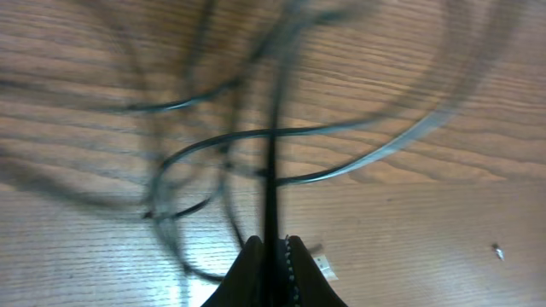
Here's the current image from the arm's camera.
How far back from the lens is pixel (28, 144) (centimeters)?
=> Looks like 17.3 cm.
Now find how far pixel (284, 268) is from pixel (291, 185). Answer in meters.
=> Around 0.153 m, point to point.
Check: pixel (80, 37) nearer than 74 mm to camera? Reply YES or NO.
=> NO
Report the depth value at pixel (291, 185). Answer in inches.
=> I'd say 9.1 in.
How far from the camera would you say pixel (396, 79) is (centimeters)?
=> Its depth is about 25.3 cm.
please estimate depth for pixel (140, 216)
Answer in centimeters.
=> It's about 19.8 cm away.
